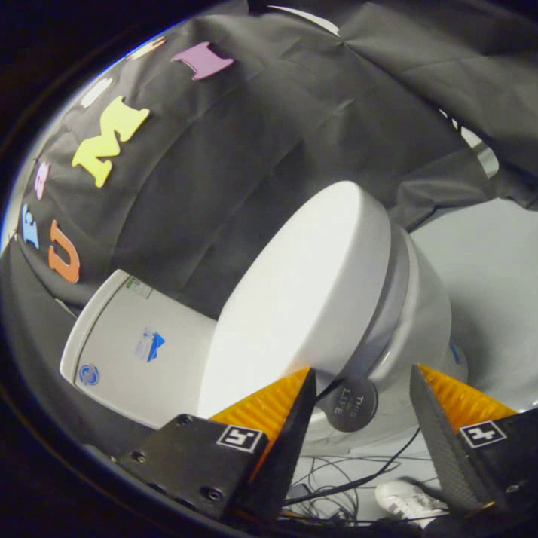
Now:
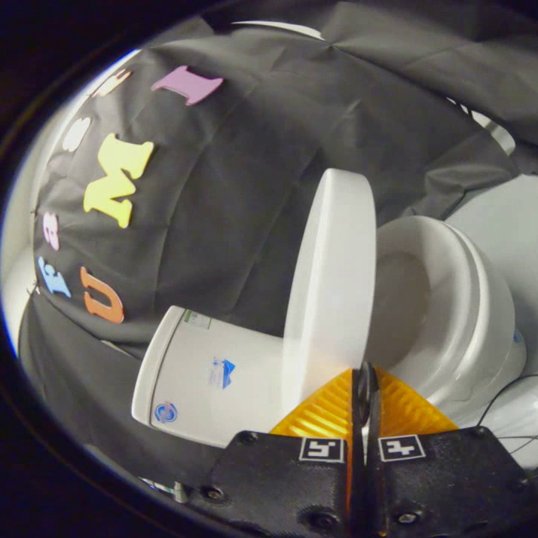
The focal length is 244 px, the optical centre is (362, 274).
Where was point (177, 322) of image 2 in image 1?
[118, 286]
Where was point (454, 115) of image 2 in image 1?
[442, 128]
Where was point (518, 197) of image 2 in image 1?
[489, 219]
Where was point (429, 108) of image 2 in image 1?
[420, 118]
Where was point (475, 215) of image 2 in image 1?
[442, 232]
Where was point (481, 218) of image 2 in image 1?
[447, 237]
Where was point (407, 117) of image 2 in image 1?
[395, 123]
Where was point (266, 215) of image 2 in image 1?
[232, 198]
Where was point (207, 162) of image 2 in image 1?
[192, 136]
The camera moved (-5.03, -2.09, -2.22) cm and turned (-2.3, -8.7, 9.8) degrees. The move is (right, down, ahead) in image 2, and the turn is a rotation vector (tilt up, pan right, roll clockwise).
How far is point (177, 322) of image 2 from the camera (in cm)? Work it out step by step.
Same point in image 1: (118, 286)
Lens distortion: too large to triangulate
Depth by eye ≈ 43.5 cm
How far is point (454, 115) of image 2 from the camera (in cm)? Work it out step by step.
Same point in image 1: (442, 128)
Lens distortion: too large to triangulate
Depth by eye ≈ 66.2 cm
